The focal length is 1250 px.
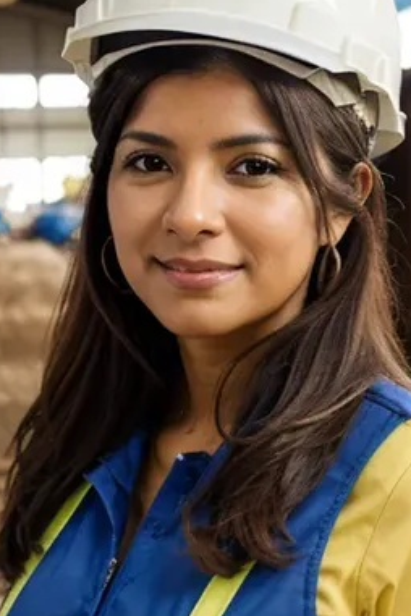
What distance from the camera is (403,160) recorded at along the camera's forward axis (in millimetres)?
8803

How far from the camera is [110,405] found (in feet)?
5.73

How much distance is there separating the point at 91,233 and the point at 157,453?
0.31 m

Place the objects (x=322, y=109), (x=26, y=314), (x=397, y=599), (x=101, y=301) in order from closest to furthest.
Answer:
(x=397, y=599) < (x=322, y=109) < (x=101, y=301) < (x=26, y=314)

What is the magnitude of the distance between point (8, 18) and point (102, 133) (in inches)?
1163

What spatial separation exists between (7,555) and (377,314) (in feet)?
1.98

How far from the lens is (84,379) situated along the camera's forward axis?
1801 millimetres

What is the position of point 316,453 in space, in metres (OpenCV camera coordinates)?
(0.12, 0.16, 1.37)

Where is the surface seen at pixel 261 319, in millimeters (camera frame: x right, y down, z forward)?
(69, 14, 1536)

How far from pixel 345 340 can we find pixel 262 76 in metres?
0.32

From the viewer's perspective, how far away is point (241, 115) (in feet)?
4.62

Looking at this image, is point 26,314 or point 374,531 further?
point 26,314

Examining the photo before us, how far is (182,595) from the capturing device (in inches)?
53.2

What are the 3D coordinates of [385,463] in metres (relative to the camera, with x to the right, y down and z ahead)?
(0.19, 0.16, 1.31)

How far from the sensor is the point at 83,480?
1.68 metres

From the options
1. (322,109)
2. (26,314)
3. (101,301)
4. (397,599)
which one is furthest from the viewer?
(26,314)

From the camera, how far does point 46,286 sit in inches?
506

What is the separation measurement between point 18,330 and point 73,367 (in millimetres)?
10188

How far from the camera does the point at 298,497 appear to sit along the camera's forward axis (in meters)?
1.34

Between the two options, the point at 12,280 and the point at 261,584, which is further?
the point at 12,280

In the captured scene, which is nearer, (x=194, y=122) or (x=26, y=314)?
(x=194, y=122)

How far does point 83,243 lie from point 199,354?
24 cm

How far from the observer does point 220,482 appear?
1.42 meters
